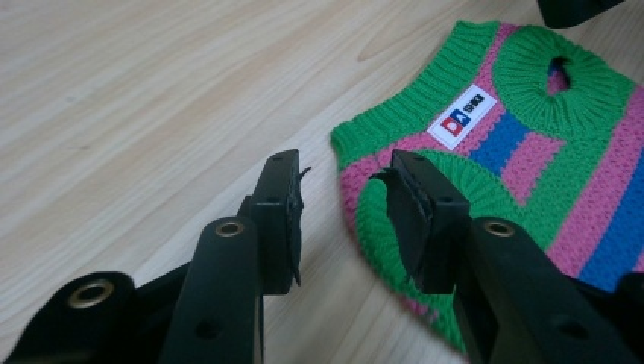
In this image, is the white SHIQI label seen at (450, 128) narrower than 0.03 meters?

Yes

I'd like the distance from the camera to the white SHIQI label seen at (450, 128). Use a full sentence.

The white SHIQI label seen at (450, 128) appears at a camera distance of 5.9 inches.

